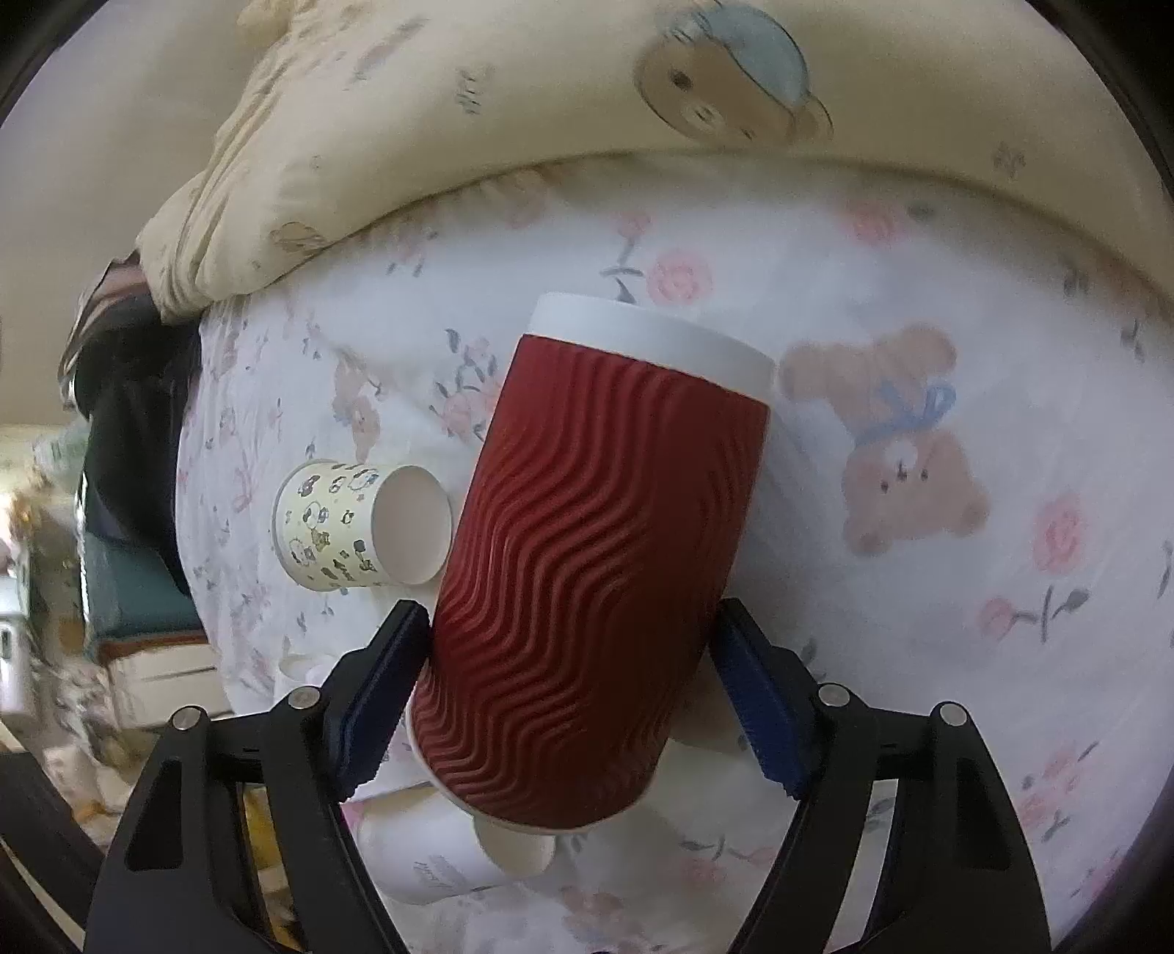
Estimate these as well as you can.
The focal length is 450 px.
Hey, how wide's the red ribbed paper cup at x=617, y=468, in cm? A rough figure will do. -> 6 cm
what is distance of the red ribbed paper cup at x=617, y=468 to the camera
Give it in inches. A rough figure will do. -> 3 in
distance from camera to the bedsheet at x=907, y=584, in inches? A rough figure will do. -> 4 in
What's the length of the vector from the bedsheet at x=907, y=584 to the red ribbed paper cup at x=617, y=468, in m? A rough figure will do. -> 0.09 m
